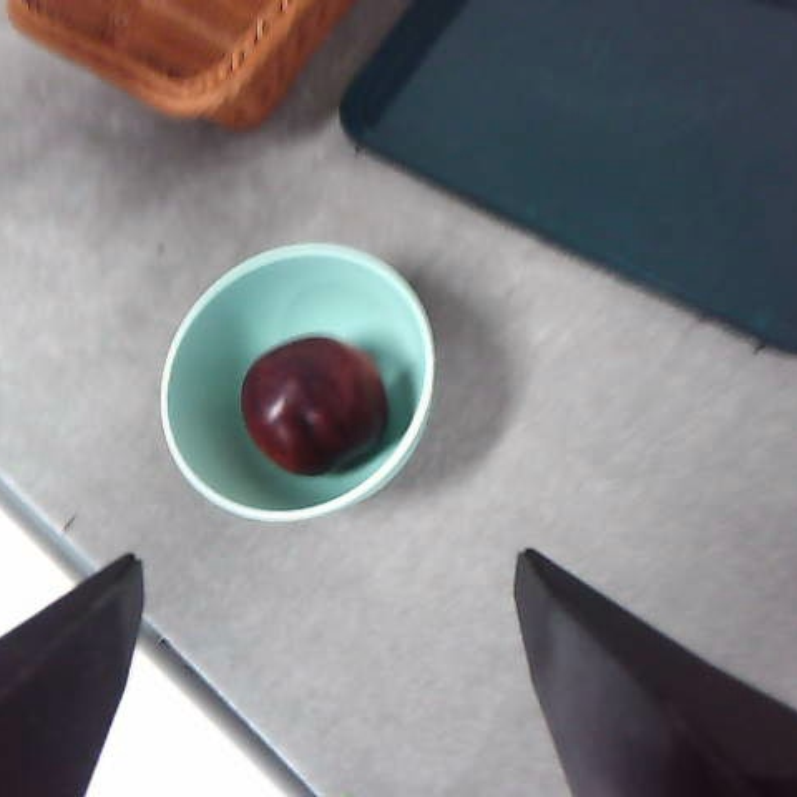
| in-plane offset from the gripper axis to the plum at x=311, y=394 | Left: 7 mm, down: 36 mm |
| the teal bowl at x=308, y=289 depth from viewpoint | 333 mm |
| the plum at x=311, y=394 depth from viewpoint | 300 mm |
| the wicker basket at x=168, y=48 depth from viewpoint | 457 mm |
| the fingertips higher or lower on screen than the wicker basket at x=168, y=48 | Lower |
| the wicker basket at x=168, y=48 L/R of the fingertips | Left |
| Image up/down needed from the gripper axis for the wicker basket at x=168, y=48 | Up |
